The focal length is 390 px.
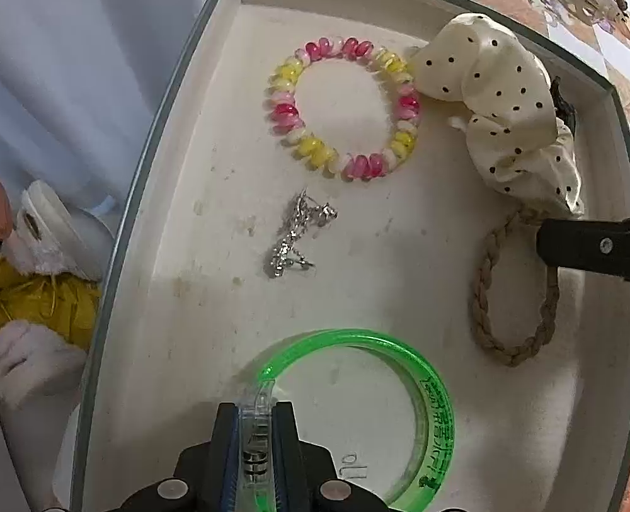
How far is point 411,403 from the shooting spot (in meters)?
0.132

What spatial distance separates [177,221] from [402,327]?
9.0cm

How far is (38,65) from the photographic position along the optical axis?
0.998 feet

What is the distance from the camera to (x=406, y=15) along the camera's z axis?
0.168 metres

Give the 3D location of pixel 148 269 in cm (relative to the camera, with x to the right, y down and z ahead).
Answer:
(-5.8, 0.4, 12.8)

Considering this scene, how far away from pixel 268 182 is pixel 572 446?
7.11 inches

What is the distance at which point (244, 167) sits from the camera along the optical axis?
0.145 meters

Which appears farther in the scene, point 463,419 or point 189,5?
point 189,5

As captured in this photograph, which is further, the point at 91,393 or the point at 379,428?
the point at 379,428

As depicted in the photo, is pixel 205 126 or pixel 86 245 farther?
pixel 86 245

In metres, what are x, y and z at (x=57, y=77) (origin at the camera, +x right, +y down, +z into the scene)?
(-0.279, -0.219, 0.341)

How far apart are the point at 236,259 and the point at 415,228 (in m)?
0.068

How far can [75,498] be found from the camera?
0.083 m

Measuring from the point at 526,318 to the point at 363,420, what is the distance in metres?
0.082

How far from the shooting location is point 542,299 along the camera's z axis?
15.0cm

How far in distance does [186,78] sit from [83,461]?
5.14 inches

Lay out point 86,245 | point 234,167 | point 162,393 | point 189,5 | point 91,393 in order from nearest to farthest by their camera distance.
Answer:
1. point 91,393
2. point 162,393
3. point 234,167
4. point 189,5
5. point 86,245

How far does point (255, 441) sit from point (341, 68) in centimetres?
15.6

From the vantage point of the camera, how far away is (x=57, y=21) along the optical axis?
290mm

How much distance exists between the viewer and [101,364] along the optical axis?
0.314 ft

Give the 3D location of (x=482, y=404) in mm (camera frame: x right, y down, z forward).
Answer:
(68, 55, 135)

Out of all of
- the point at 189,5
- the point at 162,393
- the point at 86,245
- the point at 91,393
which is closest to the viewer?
the point at 91,393

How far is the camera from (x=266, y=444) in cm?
11.4
